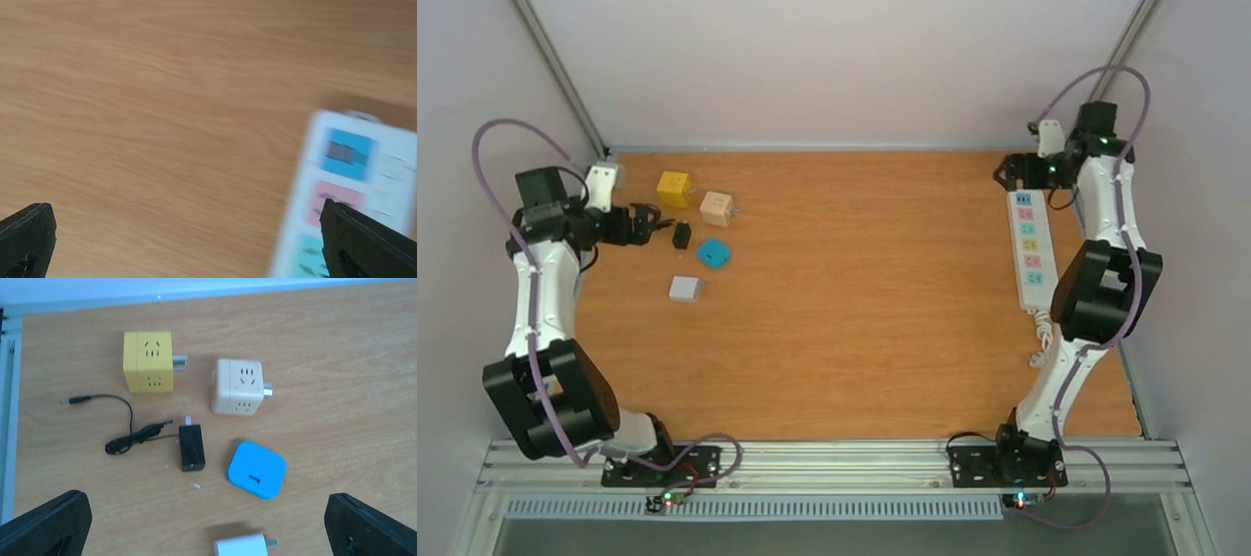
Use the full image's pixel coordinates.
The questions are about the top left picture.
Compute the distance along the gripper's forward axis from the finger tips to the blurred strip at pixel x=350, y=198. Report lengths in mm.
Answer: Approximately 93 millimetres
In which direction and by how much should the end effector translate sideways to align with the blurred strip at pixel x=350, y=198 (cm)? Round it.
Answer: Right: 12 centimetres
